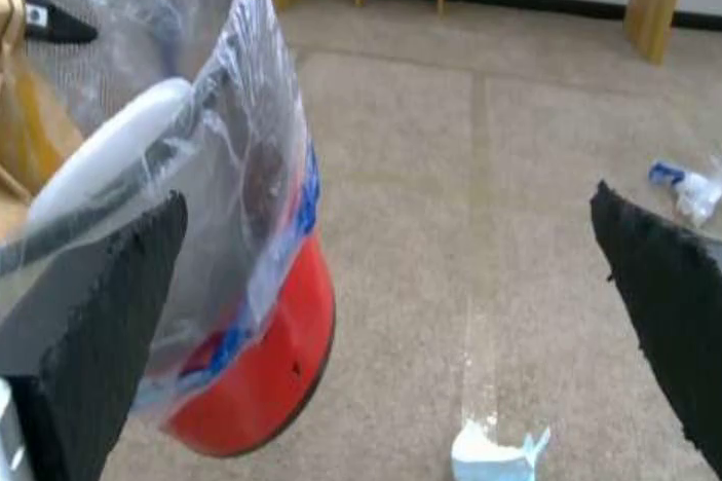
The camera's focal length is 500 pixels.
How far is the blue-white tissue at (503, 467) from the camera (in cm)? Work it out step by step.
True size ≈ 9.0 cm
Opposite edges: (451, 455), (536, 475)
Size in the image = √((536 − 451)² + (475 − 455)²) = 87 px
Depth = focal length × true size ÷ size in the image = 500 × 9.0 ÷ 87 = 51.7 cm
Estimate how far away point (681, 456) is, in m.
0.578
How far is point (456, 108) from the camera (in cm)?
130.4
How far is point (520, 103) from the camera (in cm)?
134.4
